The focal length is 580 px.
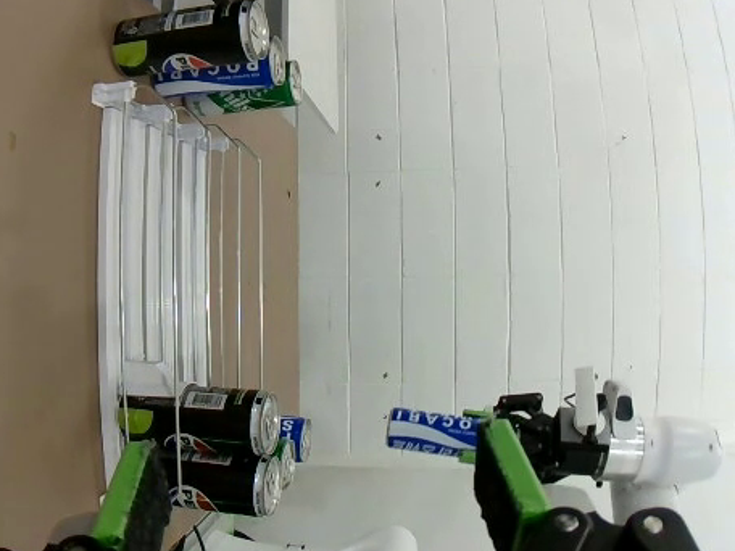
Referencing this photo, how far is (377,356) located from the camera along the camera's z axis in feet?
7.098

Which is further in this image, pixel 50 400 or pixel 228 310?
pixel 228 310

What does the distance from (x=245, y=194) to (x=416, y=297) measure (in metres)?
1.386

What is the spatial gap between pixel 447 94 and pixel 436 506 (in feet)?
5.114

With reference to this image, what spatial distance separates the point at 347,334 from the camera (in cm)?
217.8

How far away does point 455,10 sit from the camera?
2125 mm

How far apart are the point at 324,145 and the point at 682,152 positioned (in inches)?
55.52

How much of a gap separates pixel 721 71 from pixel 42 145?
246.8 centimetres

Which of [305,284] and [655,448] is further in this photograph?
[305,284]

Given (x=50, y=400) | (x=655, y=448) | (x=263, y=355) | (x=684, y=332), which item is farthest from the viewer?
(x=684, y=332)

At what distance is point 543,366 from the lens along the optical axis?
2.091m

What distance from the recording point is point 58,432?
0.404 metres

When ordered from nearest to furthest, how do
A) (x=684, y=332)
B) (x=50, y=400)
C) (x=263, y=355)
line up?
(x=50, y=400) < (x=263, y=355) < (x=684, y=332)

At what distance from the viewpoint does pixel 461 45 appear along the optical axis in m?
2.129

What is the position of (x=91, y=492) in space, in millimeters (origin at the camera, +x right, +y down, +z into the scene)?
(-234, 188, 439)

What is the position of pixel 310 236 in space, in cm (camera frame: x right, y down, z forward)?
(-21.5, -14.9, 219.7)

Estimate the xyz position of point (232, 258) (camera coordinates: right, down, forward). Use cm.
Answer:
(-18.4, -2.3, 78.9)

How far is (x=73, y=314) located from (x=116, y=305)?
2.18 inches

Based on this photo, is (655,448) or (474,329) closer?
(655,448)

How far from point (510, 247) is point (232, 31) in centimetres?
179.4

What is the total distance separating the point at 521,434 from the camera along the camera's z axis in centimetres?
68.4

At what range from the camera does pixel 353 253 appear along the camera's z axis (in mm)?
2182

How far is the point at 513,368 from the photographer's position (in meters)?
2.106
